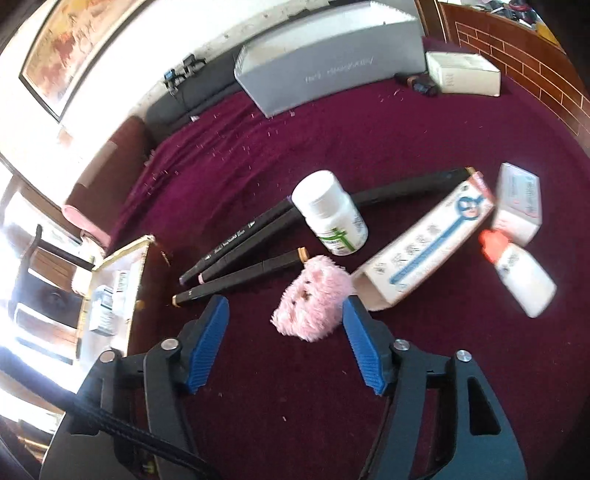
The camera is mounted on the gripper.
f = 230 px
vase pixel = Not in view
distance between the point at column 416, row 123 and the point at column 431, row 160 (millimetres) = 62
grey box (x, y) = column 331, row 62
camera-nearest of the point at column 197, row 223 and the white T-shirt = Not in view
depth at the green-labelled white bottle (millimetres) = 134
